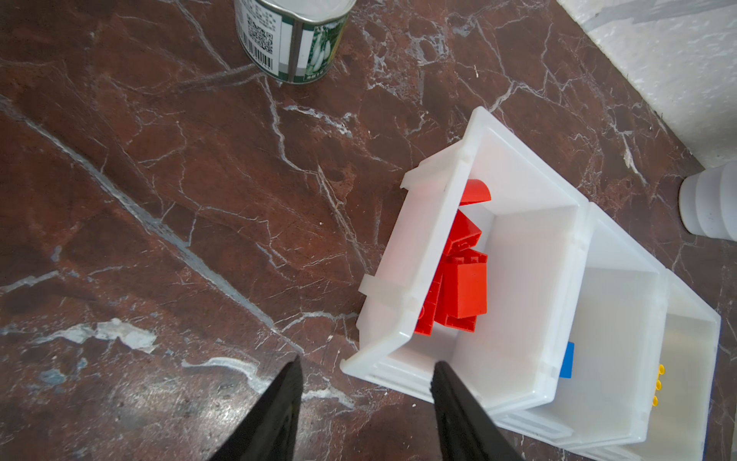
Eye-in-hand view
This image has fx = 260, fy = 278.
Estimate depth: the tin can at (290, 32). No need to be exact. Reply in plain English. The camera is separated from the tin can at (290, 32) by 0.15 m.
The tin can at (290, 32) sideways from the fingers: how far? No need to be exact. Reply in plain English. Measured sideways from the fingers, the position of the tin can at (290, 32) is 0.04 m left.
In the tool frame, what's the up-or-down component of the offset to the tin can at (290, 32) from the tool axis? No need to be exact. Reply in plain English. The gripper's vertical error to the tin can at (290, 32), expressed in its own frame, is 0.12 m up.
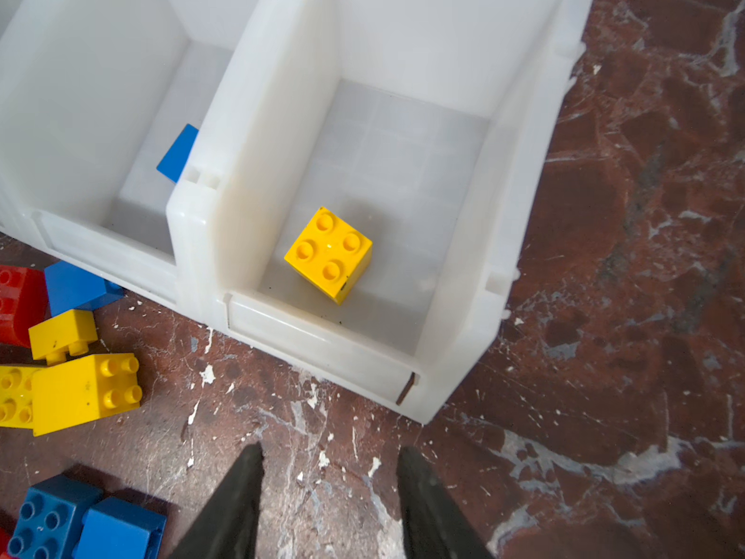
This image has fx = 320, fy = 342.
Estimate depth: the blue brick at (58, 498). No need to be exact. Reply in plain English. The camera is separated from the blue brick at (58, 498) by 0.18 m.
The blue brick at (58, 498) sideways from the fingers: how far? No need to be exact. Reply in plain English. Measured sideways from the fingers, the position of the blue brick at (58, 498) is 0.14 m left.
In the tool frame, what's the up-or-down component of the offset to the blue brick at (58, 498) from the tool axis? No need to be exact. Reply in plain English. The gripper's vertical error to the blue brick at (58, 498), expressed in its own frame, is 0.09 m down.
